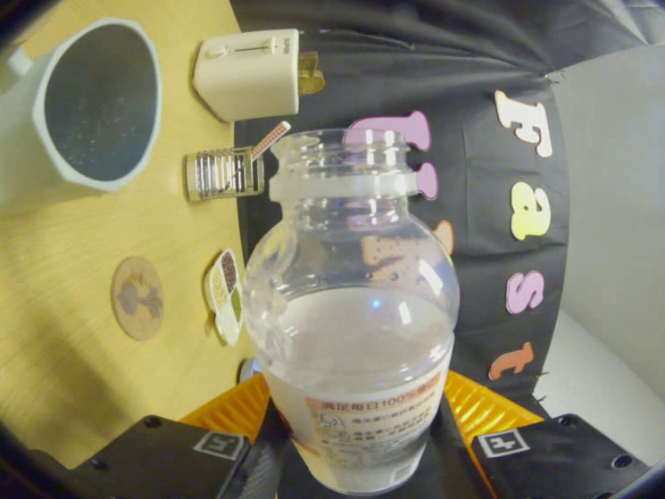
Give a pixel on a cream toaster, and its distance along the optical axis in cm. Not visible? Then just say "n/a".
[250, 72], 32 centimeters
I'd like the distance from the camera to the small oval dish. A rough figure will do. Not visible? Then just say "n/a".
Approx. 42 centimeters
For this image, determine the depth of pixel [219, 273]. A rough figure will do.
Approx. 41 centimeters
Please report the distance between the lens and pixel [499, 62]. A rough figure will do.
Approx. 84 centimeters
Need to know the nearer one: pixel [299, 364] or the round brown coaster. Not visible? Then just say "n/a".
Pixel [299, 364]
